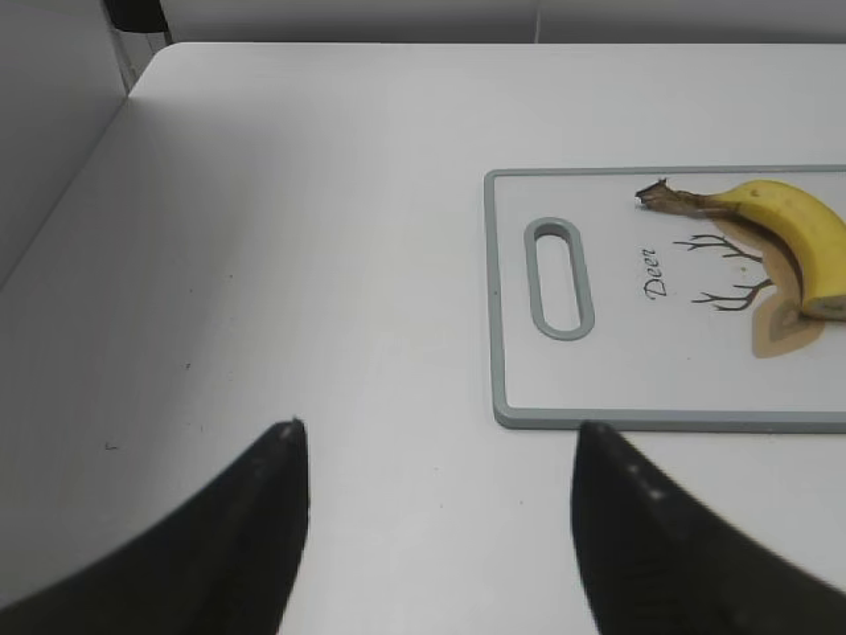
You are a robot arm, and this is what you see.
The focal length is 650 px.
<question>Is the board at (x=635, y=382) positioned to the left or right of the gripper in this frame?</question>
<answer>To bring the tool in line with the board at (x=635, y=382), nudge it right.</answer>
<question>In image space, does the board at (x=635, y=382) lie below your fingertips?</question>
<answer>No.</answer>
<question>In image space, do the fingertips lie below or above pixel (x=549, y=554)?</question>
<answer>In the photo, the fingertips are above pixel (x=549, y=554).</answer>
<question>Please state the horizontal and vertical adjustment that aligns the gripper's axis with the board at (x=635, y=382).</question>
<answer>The alignment correction needed for the board at (x=635, y=382) in the gripper frame is 12.1 cm to the right and 11.2 cm down.</answer>
